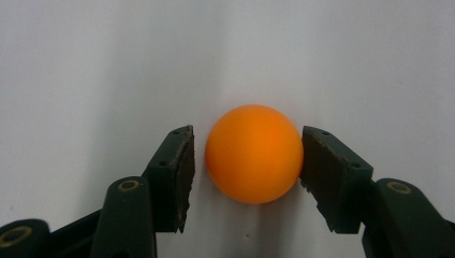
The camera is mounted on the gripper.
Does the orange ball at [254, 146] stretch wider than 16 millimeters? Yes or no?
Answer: Yes.
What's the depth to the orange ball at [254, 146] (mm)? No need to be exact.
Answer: 87
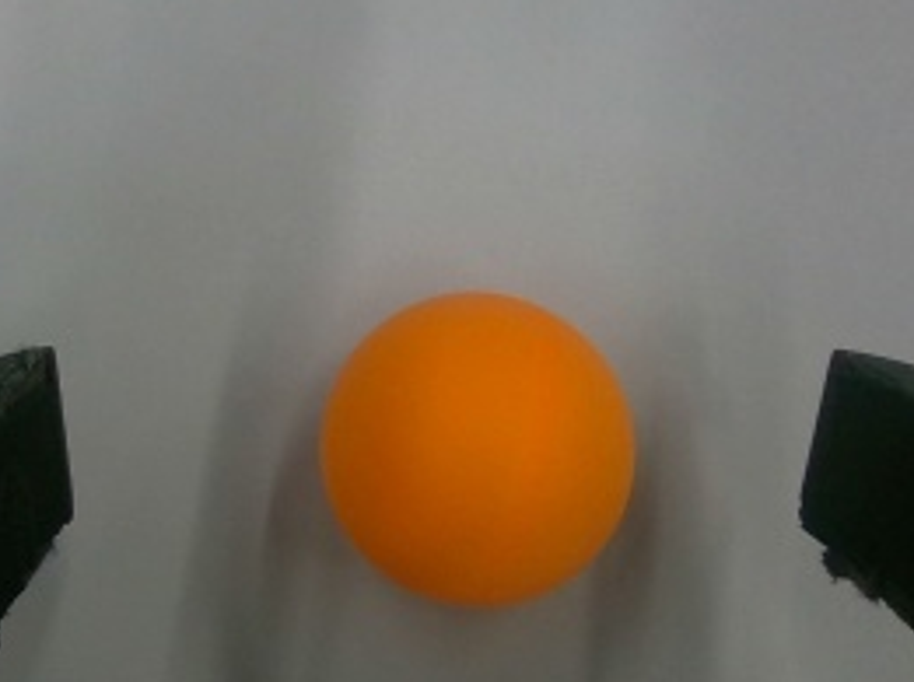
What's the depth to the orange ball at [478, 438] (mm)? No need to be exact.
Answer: 89
